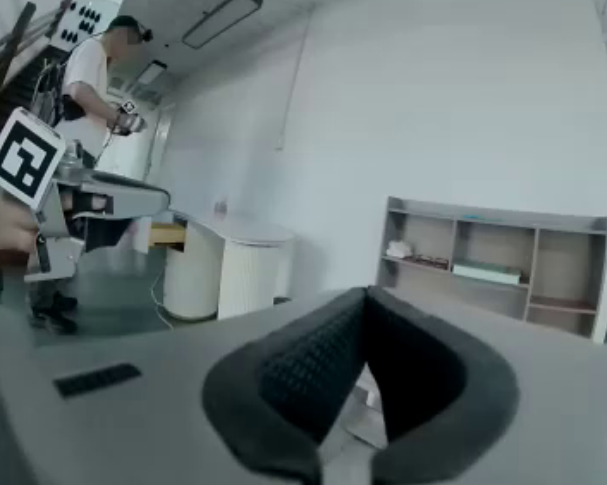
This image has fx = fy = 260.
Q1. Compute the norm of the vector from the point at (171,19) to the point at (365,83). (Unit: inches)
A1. Roughly 97.8 in.

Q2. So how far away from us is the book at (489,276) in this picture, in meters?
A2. Roughly 0.783 m.

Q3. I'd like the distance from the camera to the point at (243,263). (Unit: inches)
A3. Roughly 52.0 in.

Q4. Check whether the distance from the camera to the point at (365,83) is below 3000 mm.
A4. Yes.

